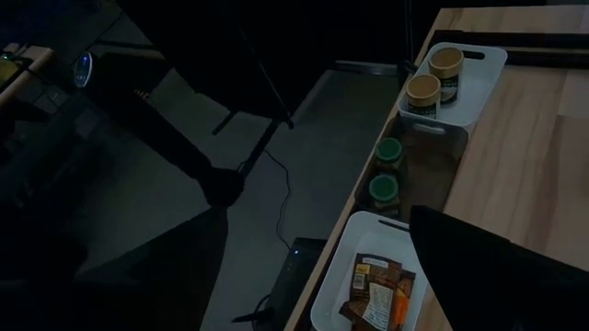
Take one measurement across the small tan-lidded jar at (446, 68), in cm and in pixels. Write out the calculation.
Actual size ~ 11.3 cm
Edges: (446, 48), (446, 105)
Size in pixels = 105 - 48 = 57 px
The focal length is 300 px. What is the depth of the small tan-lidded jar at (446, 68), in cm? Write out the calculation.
Depth = focal length * actual size / size in pixels = 300 * 11.3 / 57 = 59.5 cm
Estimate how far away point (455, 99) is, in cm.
60.0
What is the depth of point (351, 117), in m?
1.863
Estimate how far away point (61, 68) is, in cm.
192.2
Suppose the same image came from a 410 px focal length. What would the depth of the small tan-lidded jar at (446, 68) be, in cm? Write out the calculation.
Depth = focal length * actual size / size in pixels = 410 * 11.3 / 57 = 81.3 cm
